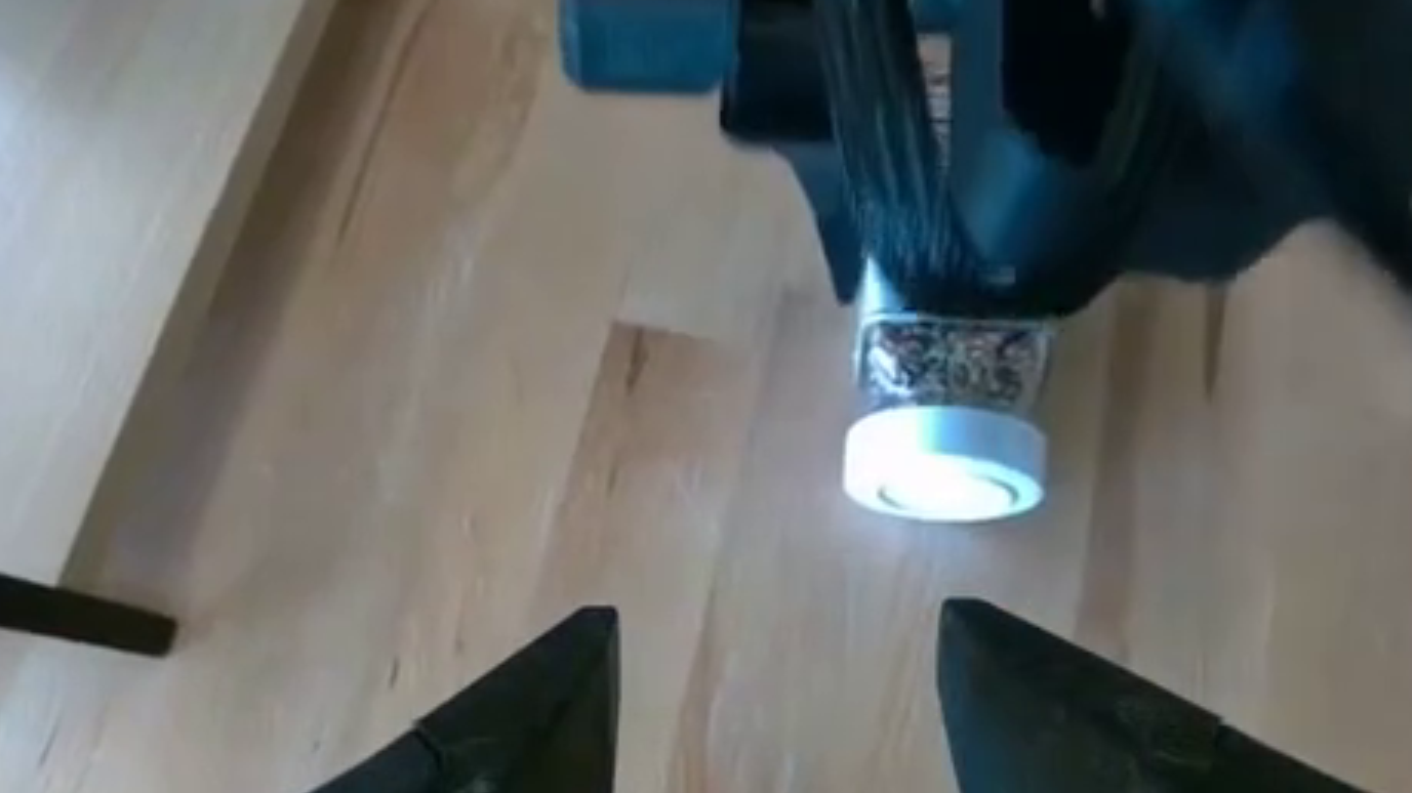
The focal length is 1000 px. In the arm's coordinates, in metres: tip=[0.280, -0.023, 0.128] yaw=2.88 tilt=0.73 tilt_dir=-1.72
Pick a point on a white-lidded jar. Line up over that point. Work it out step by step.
White-lidded jar: at (949, 441)
Spot straight below the gripper: (778, 769)
Offset right in the image: about 0.033 m
Offset up in the image: about 0.047 m
Image right, in the arm's axes = (cos(yaw), sin(yaw)) = (cos(2.88), sin(2.88)) = (-0.966, 0.259)
Image up, in the arm's axes = (-sin(yaw), cos(yaw)) = (-0.259, -0.966)
Move = offset right * image right + offset up * image up = 0.033 * (-0.966, 0.259) + 0.047 * (-0.259, -0.966) = (-0.044, -0.037) m
New position = tip + move = (0.280, -0.023) + (-0.044, -0.037) = (0.236, -0.060) m
Length of the move = sqrt((-0.044)^2 + (-0.037)^2) = 0.057 m
Lined up before moving (within 0.02 m)? 0.057 >= 0.02, so no
